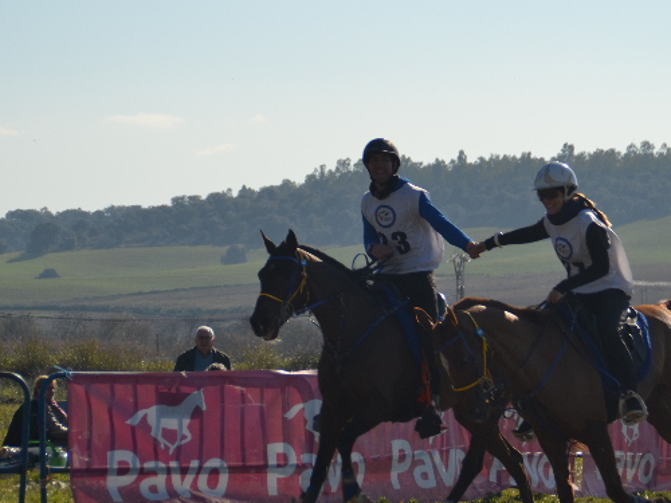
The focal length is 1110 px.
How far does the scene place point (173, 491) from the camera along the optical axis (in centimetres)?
1052

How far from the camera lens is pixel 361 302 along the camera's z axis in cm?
933

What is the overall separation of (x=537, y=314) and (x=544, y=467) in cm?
434

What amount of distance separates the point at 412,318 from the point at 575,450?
337 centimetres

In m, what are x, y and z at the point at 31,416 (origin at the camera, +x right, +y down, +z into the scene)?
(-3.13, 1.71, 11.57)

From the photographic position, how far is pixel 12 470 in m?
10.1

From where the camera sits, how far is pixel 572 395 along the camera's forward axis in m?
8.61

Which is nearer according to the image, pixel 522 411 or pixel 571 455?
pixel 522 411

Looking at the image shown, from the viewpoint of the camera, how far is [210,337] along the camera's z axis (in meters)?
13.6

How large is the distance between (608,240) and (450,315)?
5.37 feet

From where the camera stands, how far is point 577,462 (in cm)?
1452

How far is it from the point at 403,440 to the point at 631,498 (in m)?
3.49

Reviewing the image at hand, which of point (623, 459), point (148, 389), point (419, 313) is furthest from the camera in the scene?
point (623, 459)

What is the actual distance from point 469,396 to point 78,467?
3.97 meters

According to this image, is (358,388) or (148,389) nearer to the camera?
(358,388)

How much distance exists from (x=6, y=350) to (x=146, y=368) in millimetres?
4100

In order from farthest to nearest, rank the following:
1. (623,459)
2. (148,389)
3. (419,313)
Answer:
(623,459), (148,389), (419,313)

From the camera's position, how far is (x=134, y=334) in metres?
41.7

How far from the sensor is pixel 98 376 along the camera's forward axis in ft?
34.6

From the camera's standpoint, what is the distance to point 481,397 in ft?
26.8

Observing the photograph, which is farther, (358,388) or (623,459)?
(623,459)

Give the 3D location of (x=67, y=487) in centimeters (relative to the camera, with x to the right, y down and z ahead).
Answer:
(-283, 250, 1180)

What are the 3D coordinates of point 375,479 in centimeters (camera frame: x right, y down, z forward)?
(41, 239, 1152)
